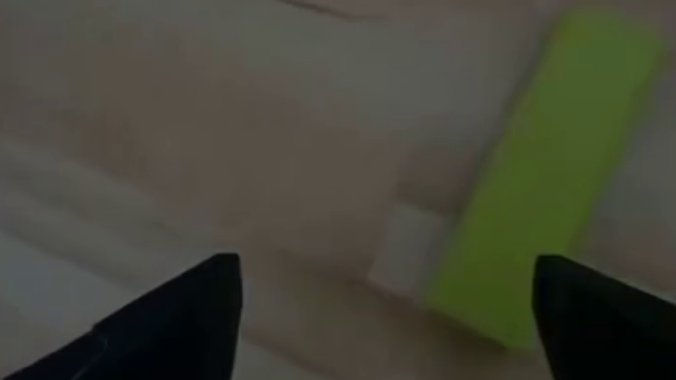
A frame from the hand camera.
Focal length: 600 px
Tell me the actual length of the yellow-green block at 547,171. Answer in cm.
8 cm.

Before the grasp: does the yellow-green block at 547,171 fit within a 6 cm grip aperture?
Yes.

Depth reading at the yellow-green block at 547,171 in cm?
13 cm.

